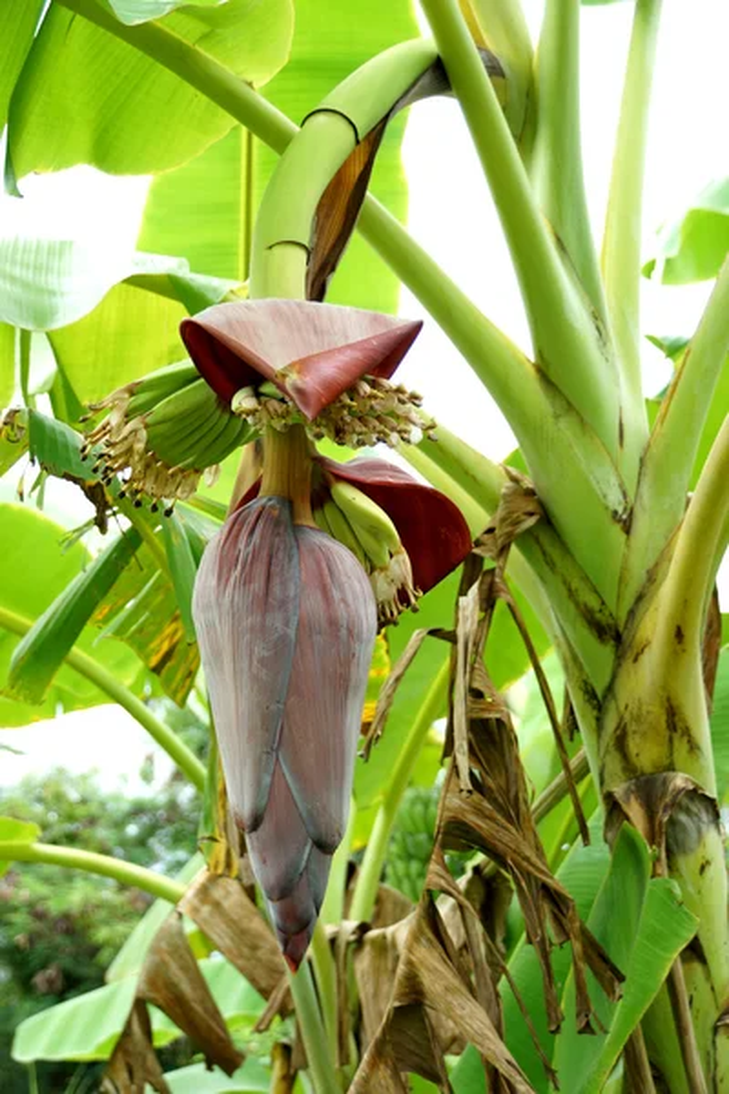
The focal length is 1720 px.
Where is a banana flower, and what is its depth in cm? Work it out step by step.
Position in the image: (308, 575)
Endpoints: (292, 969), (325, 307)
Size in the image = sqrt((325 - 292)**2 + (969 - 307)**2) = 663 px
True size ~ 37.2 cm
Depth = focal length * true size / size in the image = 1720 * 37.2 / 663 = 96.5 cm
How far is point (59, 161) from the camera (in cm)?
168.9
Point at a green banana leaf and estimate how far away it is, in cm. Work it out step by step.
Position in the image: (531, 981)
Endpoints: (480, 1091), (600, 810)
Size in the image = sqrt((600 - 480)**2 + (1091 - 810)**2) = 306 px
True size ~ 25.9 cm
Depth = focal length * true size / size in the image = 1720 * 25.9 / 306 = 145.6 cm
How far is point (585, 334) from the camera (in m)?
1.42
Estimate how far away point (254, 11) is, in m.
1.47
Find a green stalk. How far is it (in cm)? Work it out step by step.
Position in the image: (523, 407)
Endpoints: (374, 203), (615, 600)
Size in the image = sqrt((615 - 374)**2 + (600 - 203)**2) = 464 px
True size ~ 37.6 cm
Depth = focal length * true size / size in the image = 1720 * 37.6 / 464 = 139.4 cm
